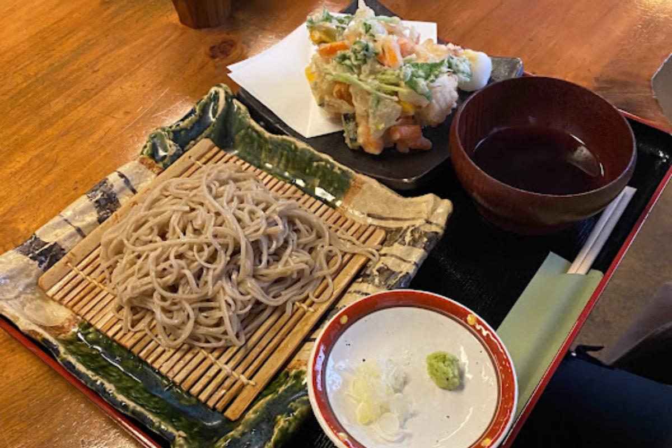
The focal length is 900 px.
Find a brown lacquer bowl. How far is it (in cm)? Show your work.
Pixel: (550, 114)
Edge pixels: (450, 149), (635, 152)
Apparent size = sqrt((635 - 450)^2 + (152 - 149)^2) = 185 px
Physical size: about 11.2 cm
Depth = focal length * physical size / apparent size = 900 * 11.2 / 185 = 54.5 cm
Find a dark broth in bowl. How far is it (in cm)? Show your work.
Pixel: (539, 160)
Edge pixels: (476, 148), (603, 173)
Apparent size = sqrt((603 - 476)^2 + (173 - 148)^2) = 129 px
Physical size: about 8.0 cm
Depth = focal length * physical size / apparent size = 900 * 8.0 / 129 = 55.8 cm
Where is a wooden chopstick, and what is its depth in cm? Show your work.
Pixel: (601, 232)
Edge pixels: (574, 273), (631, 187)
Apparent size = sqrt((631 - 574)^2 + (273 - 187)^2) = 103 px
Physical size: about 6.2 cm
Depth = focal length * physical size / apparent size = 900 * 6.2 / 103 = 54.2 cm
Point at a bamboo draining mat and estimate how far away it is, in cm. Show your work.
Pixel: (187, 360)
Edge pixels: (50, 296), (343, 290)
Apparent size = sqrt((343 - 50)^2 + (296 - 290)^2) = 293 px
Physical size: about 16.7 cm
Depth = focal length * physical size / apparent size = 900 * 16.7 / 293 = 51.3 cm
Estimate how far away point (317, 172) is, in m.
0.59
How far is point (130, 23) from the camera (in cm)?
71.1
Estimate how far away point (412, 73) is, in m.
0.58
